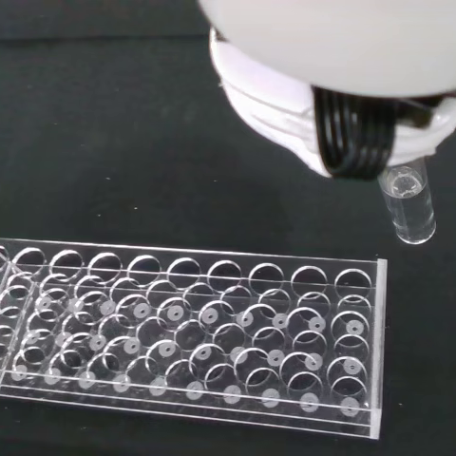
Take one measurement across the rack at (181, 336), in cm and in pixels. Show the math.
True size ≈ 11.4 cm
Opposite edges: (169, 414), (179, 249)
Size in pixels = √((179 - 169)² + (414 - 249)²) = 165 px
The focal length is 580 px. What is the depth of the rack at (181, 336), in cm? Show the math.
Depth = focal length × true size / size in pixels = 580 × 11.4 / 165 = 40.1 cm
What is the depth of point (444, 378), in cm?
35.3
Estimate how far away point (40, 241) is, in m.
0.432
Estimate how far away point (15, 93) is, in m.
0.519
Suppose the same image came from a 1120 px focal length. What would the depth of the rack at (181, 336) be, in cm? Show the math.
Depth = focal length × true size / size in pixels = 1120 × 11.4 / 165 = 77.4 cm
